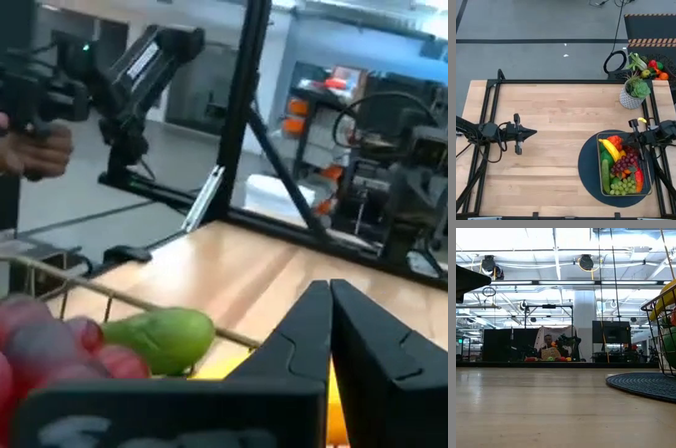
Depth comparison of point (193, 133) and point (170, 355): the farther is point (193, 133).
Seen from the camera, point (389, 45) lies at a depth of 414 cm.
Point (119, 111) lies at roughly 84 cm from the camera.
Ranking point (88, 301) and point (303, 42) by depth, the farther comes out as point (303, 42).
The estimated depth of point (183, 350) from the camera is 18 cm.
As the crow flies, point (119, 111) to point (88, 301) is 50 cm.
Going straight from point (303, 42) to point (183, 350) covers 491 cm.
